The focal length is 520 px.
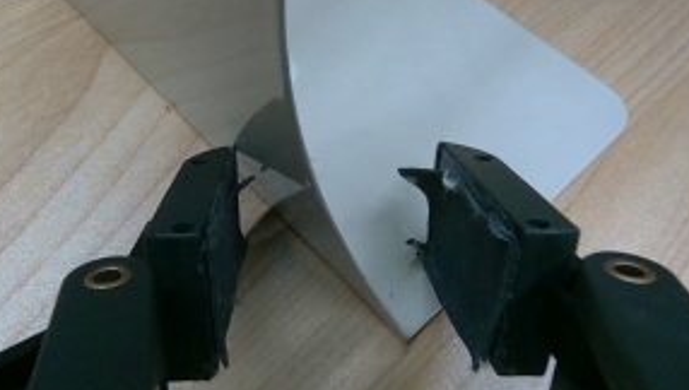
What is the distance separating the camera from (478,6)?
0.147 meters

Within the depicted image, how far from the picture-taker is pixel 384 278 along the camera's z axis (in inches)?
4.24

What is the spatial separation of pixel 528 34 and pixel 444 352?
8.9 cm

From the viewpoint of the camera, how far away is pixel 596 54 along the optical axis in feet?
0.465

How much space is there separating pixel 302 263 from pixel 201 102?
3.8 cm

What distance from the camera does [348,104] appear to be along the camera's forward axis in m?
0.127

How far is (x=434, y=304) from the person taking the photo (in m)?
0.106

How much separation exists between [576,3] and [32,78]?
0.478ft

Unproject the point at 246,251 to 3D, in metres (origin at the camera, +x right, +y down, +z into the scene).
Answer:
(-0.021, 0.012, 0.108)

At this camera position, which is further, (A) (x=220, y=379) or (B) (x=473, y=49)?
(B) (x=473, y=49)

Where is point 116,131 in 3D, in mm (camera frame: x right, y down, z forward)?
(-53, -15, 118)

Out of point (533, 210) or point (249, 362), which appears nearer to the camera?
point (533, 210)

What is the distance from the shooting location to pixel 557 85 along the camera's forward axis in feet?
0.444

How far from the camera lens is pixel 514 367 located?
7.5cm

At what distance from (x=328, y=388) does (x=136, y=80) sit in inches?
3.37

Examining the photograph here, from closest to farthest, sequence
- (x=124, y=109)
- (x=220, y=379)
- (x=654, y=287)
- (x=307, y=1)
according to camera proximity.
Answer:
(x=654, y=287), (x=220, y=379), (x=124, y=109), (x=307, y=1)

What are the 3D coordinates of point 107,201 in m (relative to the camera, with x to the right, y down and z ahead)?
(-0.052, 0.001, 0.110)

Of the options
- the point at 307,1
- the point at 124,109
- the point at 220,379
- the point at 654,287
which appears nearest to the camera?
the point at 654,287

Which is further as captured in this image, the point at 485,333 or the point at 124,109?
the point at 124,109

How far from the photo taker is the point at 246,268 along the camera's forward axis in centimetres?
10.6

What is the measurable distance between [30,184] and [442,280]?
0.090m

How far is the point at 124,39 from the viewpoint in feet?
0.386

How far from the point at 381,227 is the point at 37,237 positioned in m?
0.073
